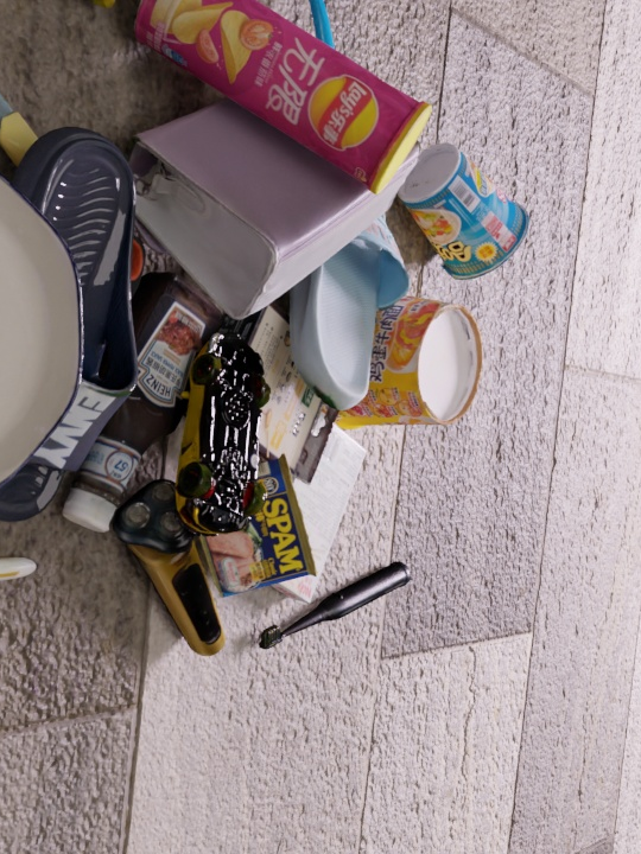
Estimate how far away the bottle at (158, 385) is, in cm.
81.0
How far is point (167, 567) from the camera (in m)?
0.821
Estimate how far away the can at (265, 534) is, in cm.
88.1
